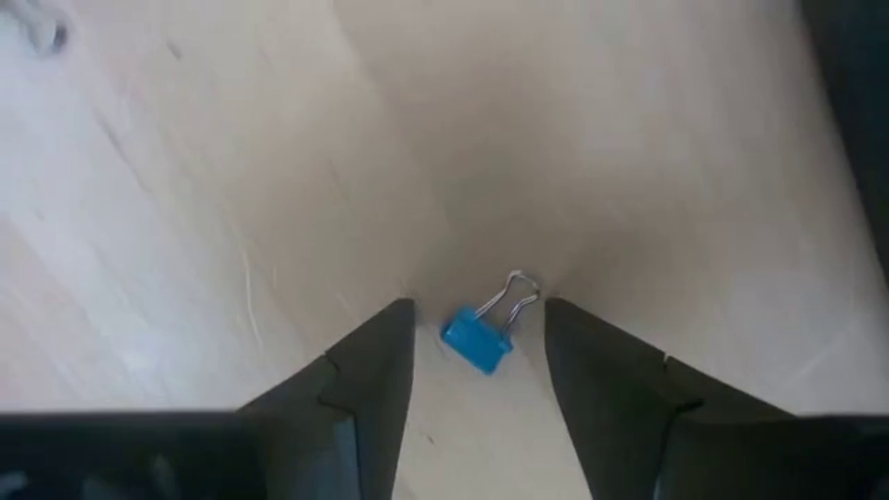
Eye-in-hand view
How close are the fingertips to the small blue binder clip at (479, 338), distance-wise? 1.1 centimeters
